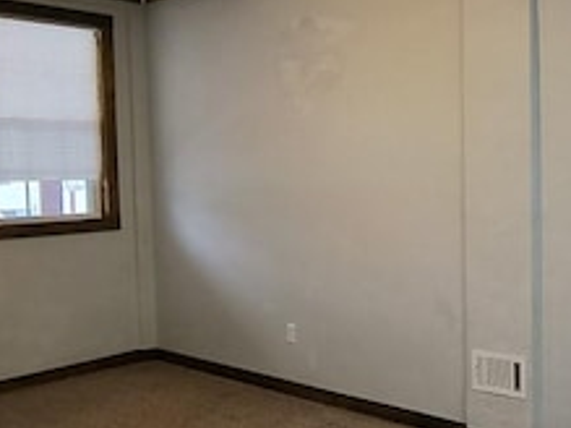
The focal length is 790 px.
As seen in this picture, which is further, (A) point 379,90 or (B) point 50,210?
(B) point 50,210

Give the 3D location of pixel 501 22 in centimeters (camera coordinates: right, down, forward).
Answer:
(98, -86, 342)

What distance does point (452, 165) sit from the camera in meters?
3.75

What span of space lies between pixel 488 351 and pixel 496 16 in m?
1.54

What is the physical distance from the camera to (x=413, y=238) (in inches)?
157

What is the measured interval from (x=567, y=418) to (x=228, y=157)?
2653 mm

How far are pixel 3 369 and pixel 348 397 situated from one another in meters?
2.17

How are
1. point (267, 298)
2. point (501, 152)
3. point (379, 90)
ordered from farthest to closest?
point (267, 298) > point (379, 90) > point (501, 152)

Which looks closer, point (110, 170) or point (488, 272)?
point (488, 272)

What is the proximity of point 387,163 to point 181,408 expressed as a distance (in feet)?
5.92

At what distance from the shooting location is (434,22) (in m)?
3.78

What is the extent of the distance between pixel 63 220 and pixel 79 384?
3.45ft

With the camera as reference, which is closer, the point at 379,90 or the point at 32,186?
the point at 379,90

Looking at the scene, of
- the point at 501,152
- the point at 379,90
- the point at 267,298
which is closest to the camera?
the point at 501,152

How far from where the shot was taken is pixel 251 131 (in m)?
4.87

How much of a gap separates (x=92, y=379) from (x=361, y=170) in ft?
7.60

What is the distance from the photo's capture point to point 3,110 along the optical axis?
16.6 feet

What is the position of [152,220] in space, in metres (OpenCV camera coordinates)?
(-0.91, 0.04, 5.73)

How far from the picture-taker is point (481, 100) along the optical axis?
3533 millimetres

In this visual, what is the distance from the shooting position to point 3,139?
5072mm

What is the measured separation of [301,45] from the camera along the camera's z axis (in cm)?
450

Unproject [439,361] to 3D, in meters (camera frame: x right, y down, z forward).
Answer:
(0.78, 0.74, 3.89)

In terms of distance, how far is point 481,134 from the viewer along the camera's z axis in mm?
3538
